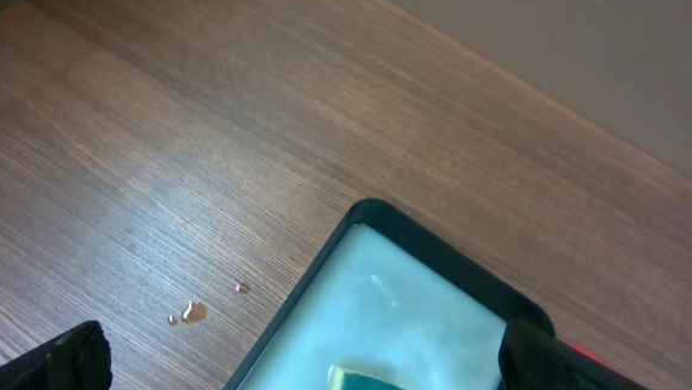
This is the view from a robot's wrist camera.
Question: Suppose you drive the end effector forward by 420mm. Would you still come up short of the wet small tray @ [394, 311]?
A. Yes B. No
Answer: B

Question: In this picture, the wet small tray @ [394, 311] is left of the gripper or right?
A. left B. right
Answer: B

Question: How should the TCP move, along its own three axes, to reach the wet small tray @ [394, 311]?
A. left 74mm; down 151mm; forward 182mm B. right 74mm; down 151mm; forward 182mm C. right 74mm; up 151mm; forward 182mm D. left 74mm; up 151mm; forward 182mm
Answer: B

